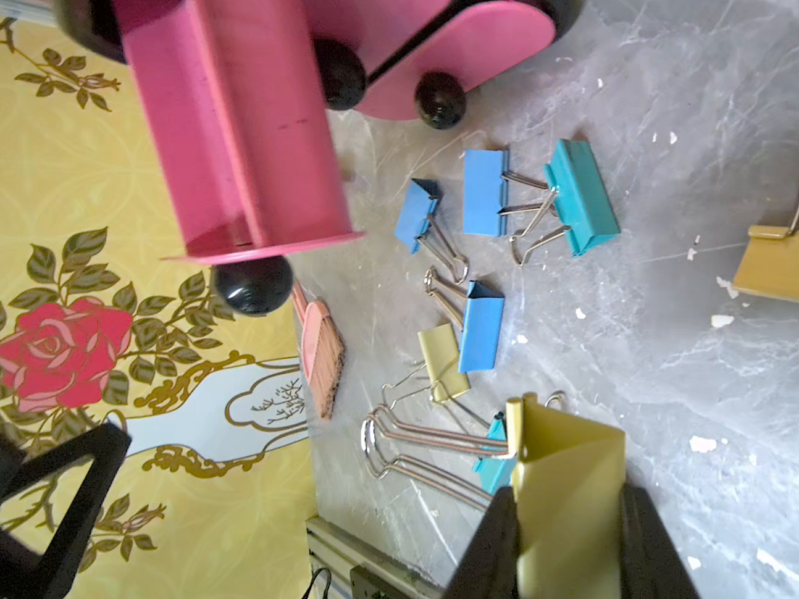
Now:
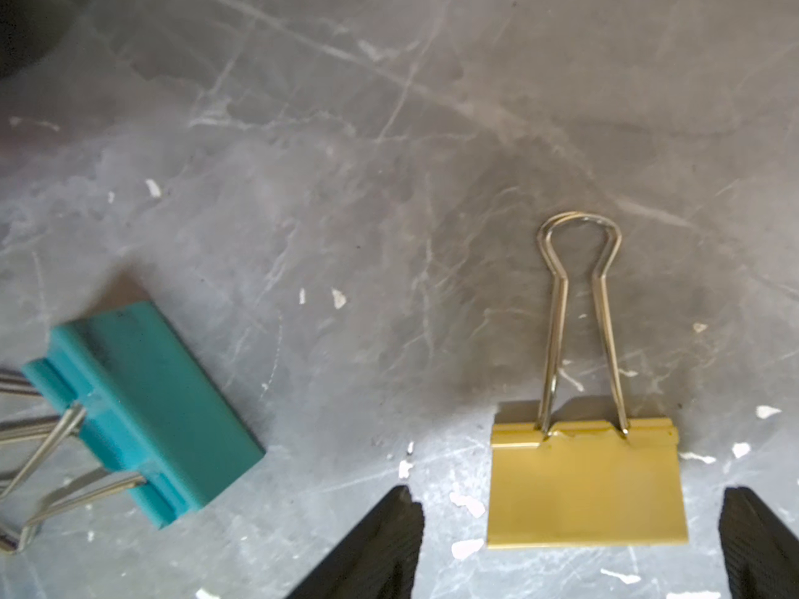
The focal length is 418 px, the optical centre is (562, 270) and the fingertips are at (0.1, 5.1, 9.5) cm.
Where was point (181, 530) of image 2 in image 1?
[577, 271]
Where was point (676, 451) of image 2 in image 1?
out of view
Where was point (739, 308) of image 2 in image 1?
out of view
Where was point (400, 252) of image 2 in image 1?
[713, 105]
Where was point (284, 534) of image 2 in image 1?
[620, 285]
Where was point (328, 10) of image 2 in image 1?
out of view
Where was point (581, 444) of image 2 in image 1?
out of view
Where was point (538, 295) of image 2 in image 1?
out of view
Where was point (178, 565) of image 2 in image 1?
[572, 292]
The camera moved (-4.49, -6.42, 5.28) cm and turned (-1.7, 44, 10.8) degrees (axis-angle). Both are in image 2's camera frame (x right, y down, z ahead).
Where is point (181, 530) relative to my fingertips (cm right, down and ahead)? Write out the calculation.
Match in image 1: (577, 271)
Lens distortion: small
With the camera's turn undone = (577, 271) rotated by (1.7, -44, -10.8) degrees = (187, 291)
Disparity in y = 291 - 530 = -239 px
Pixels from centre = 291 - 270 = 21 px
Depth = (focal length * move down - pixels from centre * move ahead) / disparity = (418 * (-6.42) - 21 * 5.28) / (-239) = (-2683.56 - 110.88) / (-239) = -2794.44 / (-239) = 11.7 cm
Right of the camera: about -10.7 cm
Down from the camera: about 6.8 cm
From the fingertips = (right, down, depth) - fingertips = (-10.7, 6.8, 11.7) - (0.1, 5.1, 9.5) = (-10.8, 1.7, 2.2) cm
Between the fingers? no
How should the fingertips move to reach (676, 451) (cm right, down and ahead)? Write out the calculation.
Match in image 1: out of view, so can't triangulate
Depth: about 11.5 cm
Right of the camera: about 3.1 cm
Down from the camera: about 4.6 cm
From the fingertips = (right, down, depth) - fingertips = (3.1, 4.6, 11.5) - (0.1, 5.1, 9.5) = (3.0, -0.5, 2.0) cm
Between the fingers? no
